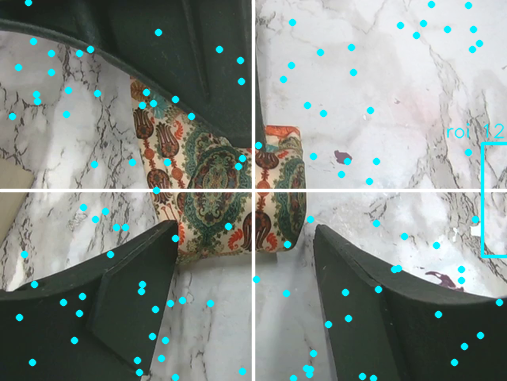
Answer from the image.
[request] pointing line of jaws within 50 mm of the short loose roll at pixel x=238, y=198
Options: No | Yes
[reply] Yes
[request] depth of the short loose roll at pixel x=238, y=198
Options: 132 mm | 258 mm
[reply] 132 mm
